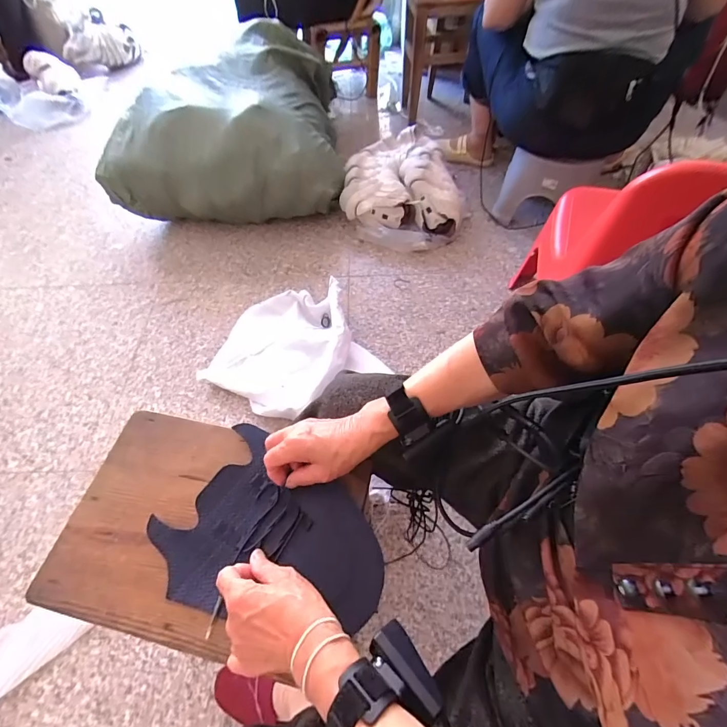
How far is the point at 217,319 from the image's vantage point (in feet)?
3.608

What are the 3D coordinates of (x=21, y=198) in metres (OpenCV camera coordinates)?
(-1.358, -0.657, 1.506)

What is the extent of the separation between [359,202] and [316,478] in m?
1.007

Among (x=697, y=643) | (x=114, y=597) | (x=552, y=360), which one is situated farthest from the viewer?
(x=114, y=597)

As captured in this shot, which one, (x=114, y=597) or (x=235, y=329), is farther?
(x=235, y=329)

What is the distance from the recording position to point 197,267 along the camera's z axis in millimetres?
1217

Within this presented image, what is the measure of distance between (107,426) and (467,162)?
4.890ft

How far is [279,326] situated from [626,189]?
0.792 metres

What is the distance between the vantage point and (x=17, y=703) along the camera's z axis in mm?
652

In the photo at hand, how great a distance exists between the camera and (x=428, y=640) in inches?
27.43

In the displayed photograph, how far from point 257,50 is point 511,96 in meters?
0.796

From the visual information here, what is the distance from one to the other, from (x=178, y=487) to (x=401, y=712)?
32.9 centimetres

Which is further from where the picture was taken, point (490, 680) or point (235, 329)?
point (235, 329)

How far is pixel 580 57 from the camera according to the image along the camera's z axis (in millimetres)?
958

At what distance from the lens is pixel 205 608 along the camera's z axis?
385mm

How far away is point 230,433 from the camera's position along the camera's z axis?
482 mm

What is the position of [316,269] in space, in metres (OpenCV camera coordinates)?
(-0.150, -0.297, 1.195)

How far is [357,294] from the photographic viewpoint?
1137 millimetres

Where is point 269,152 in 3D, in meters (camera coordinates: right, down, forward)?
(-0.264, -0.596, 1.070)

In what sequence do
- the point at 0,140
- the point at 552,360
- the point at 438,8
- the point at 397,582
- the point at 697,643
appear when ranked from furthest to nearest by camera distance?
the point at 0,140
the point at 438,8
the point at 397,582
the point at 552,360
the point at 697,643

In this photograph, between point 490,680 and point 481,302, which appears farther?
point 481,302

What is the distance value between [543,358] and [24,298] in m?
1.469

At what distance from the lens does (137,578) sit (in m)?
0.403
